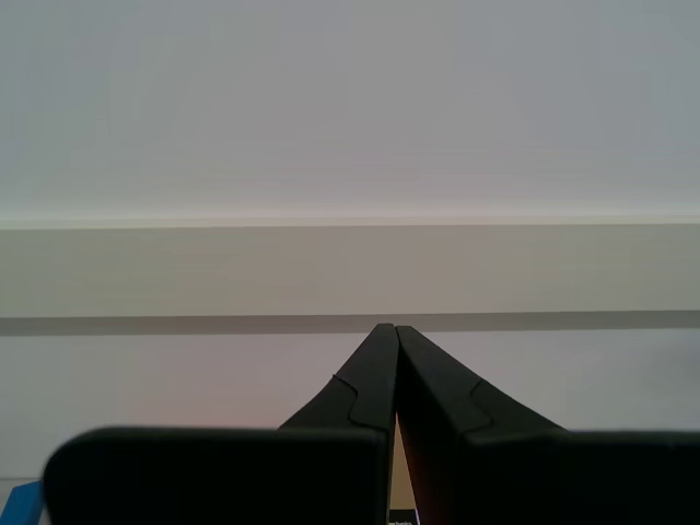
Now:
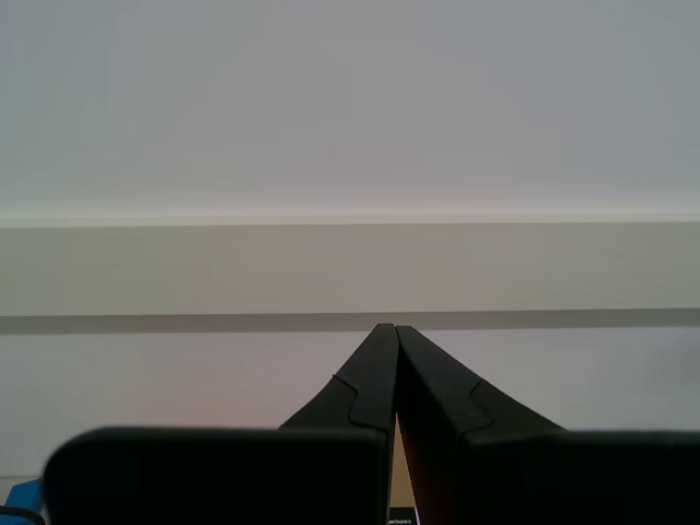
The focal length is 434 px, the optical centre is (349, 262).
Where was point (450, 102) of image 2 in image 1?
out of view
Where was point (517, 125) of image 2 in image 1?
out of view
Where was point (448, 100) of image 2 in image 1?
out of view
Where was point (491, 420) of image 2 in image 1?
on the gripper
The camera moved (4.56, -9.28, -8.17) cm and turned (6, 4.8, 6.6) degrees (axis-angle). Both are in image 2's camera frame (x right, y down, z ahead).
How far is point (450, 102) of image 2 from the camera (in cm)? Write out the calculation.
In image 1: out of view, so can't triangulate
Depth by eye ≈ 20.4 cm
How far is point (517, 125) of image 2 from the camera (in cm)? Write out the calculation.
In image 1: out of view, so can't triangulate
Depth by eye ≈ 21.2 cm
